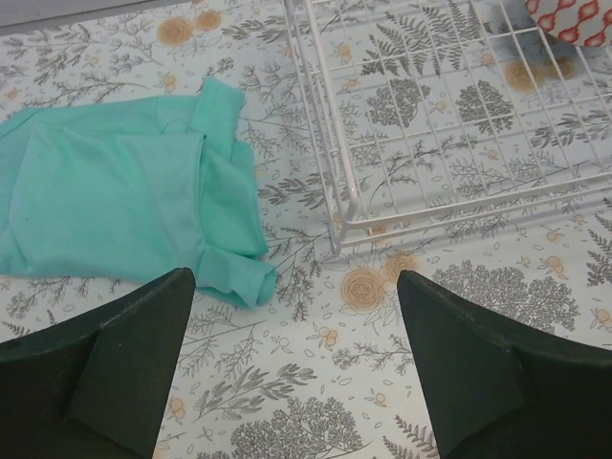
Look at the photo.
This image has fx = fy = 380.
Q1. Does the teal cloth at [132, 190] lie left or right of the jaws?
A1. Left

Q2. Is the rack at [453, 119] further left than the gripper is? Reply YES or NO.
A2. NO

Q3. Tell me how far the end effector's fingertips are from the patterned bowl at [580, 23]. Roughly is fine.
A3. About 38 centimeters

